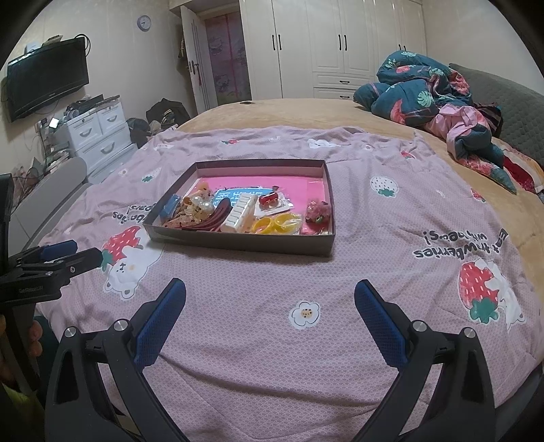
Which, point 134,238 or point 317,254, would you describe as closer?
point 317,254

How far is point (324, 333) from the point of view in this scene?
7.47 inches

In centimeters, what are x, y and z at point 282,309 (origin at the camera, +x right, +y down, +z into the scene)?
(1.4, 9.7, 22.0)

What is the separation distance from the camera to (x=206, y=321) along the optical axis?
211 millimetres

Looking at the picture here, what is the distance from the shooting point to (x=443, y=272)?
0.211 m

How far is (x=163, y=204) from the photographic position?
1.192 feet

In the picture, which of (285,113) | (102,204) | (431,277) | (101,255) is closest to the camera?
(101,255)

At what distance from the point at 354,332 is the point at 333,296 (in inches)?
2.03

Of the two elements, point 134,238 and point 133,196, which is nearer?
point 134,238

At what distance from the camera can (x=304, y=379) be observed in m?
0.153

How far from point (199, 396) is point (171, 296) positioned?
149mm

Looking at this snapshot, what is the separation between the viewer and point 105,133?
1059 mm

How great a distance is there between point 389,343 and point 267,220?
0.258 meters

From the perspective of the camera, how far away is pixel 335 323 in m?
0.197

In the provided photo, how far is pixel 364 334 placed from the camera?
0.179 meters

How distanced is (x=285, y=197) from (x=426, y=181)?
33.7cm

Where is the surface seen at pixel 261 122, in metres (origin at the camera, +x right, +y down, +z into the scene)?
(-0.037, -0.456, 0.870)

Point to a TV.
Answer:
[48, 78]
